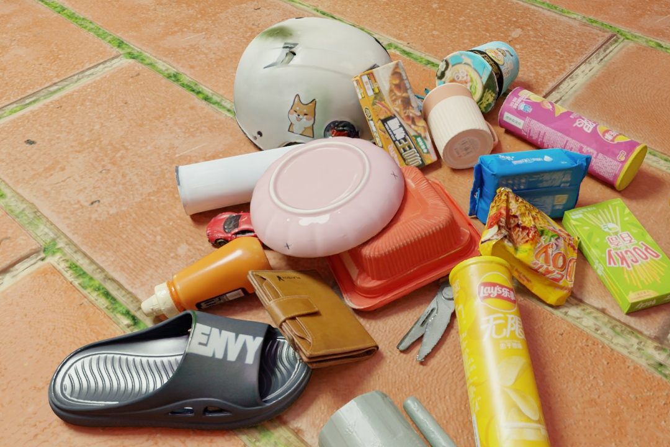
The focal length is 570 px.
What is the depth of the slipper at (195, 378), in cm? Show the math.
Opposite edges: (57, 368), (311, 375)
Real span across the line of sight ≈ 25.5 cm
Apparent span = sqrt((311 - 57)^2 + (375 - 368)^2) = 254 px
Distance from the camera = focal length * real span / apparent span = 570 * 25.5 / 254 = 57.2 cm
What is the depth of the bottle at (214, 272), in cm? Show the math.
Opposite edges: (145, 315), (263, 249)
Real span across the line of sight ≈ 15.7 cm
Apparent span = sqrt((263 - 145)^2 + (315 - 249)^2) = 135 px
Distance from the camera = focal length * real span / apparent span = 570 * 15.7 / 135 = 66.3 cm
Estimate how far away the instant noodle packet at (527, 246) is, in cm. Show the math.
Opposite edges: (488, 214), (574, 279)
Real span across the line of sight ≈ 13.0 cm
Apparent span = sqrt((574 - 488)^2 + (279 - 214)^2) = 108 px
Distance from the camera = focal length * real span / apparent span = 570 * 13.0 / 108 = 68.6 cm
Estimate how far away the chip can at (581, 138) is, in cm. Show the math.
Opposite edges: (502, 102), (638, 170)
Real span across the line of sight ≈ 22.4 cm
Apparent span = sqrt((638 - 502)^2 + (170 - 102)^2) = 152 px
Distance from the camera = focal length * real span / apparent span = 570 * 22.4 / 152 = 84.0 cm
